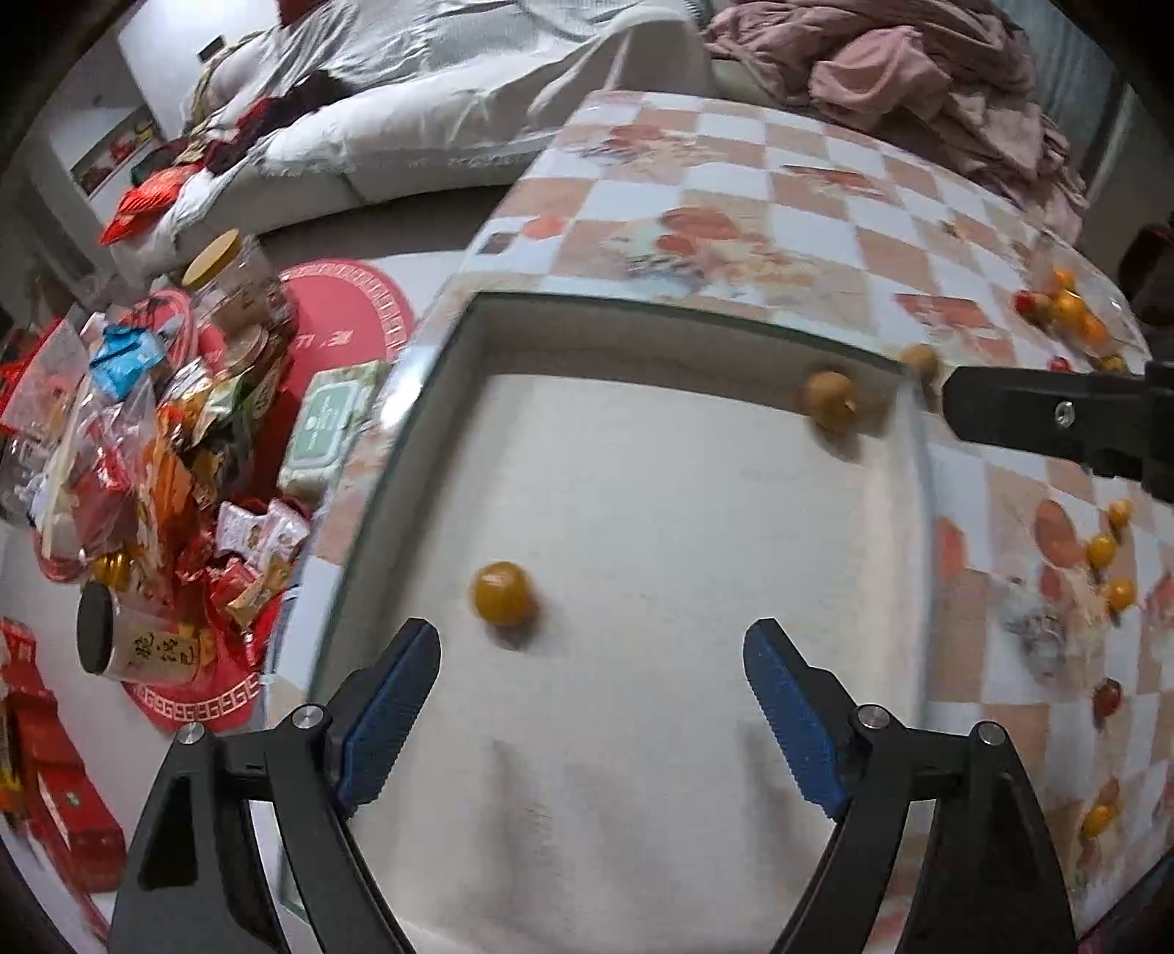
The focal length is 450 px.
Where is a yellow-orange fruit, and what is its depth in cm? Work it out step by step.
Pixel: (501, 593)
Edge pixels: (473, 608), (534, 587)
Apparent size = sqrt((534 - 473)^2 + (608 - 587)^2) = 65 px
Actual size ≈ 2.3 cm
Depth = focal length * actual size / apparent size = 450 * 2.3 / 65 = 15.9 cm
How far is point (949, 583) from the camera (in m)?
0.160
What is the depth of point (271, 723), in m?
0.160
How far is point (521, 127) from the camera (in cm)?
76.4
